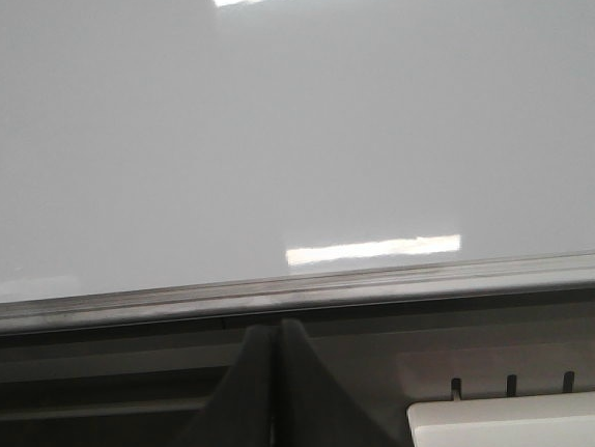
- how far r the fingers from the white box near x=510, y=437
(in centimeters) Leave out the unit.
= 32.3
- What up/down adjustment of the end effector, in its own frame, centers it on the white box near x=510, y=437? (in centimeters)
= 20.0 down
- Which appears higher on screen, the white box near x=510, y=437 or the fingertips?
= the fingertips
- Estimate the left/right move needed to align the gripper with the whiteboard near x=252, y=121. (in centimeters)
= 1.2 left
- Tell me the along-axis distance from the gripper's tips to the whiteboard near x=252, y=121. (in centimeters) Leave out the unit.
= 22.3
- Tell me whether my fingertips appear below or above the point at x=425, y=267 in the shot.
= below
